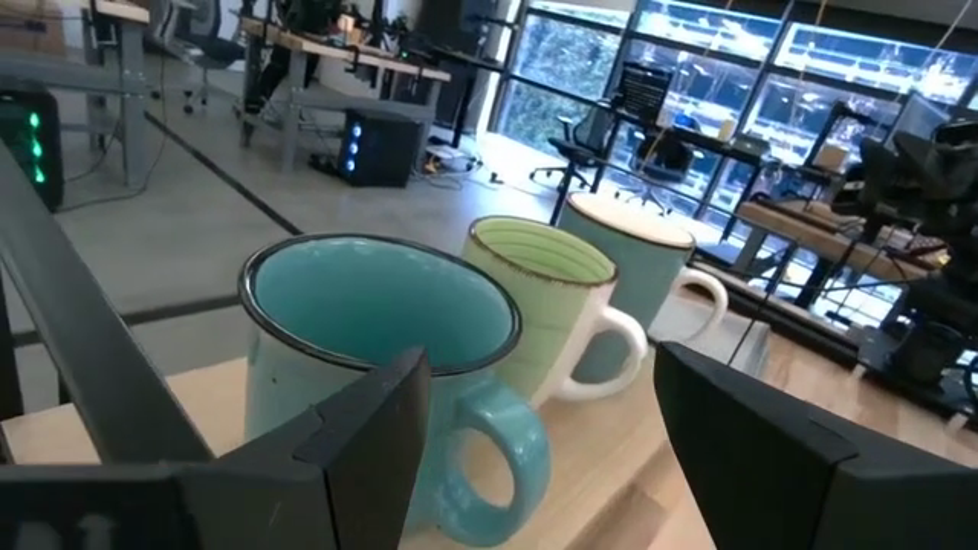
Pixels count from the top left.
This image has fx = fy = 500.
sideways offset of the light green mug located at column 569, row 303 from fingertips	0.028 meters to the right
side offset from the fingertips to the teal mug located at column 352, row 297	0.077 meters to the left
fingers to the light green mug located at column 569, row 303 forward along the gripper's pointing direction	0.136 meters
the teal mug located at column 352, row 297 distance along gripper axis	0.118 meters
